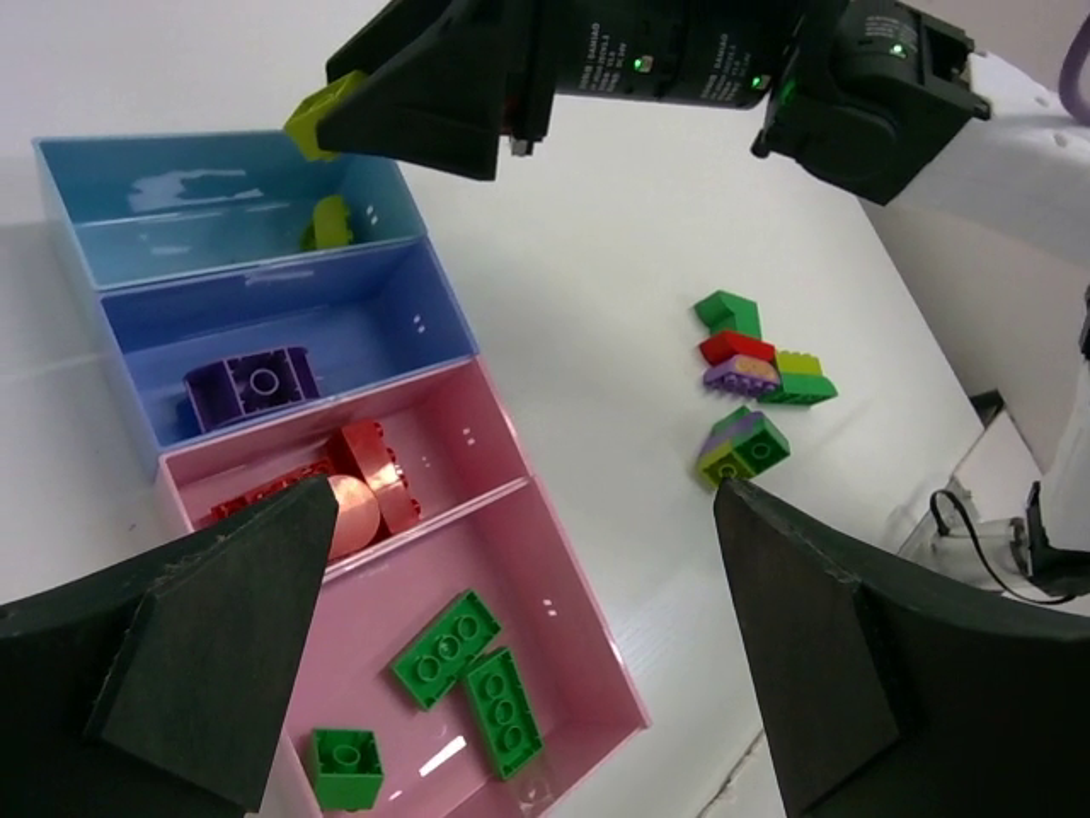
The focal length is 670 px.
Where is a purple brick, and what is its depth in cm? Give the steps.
Location: (232, 391)
Opposite edges: (190, 403), (309, 366)
Span in the image = sqrt((309 - 190)**2 + (403 - 366)**2) = 125 px
True span ~ 6.2 cm
Distance = focal length * true span / span in the image = 670 * 6.2 / 125 = 33.2 cm
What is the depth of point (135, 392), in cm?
27.4
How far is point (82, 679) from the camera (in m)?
0.071
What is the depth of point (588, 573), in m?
0.453
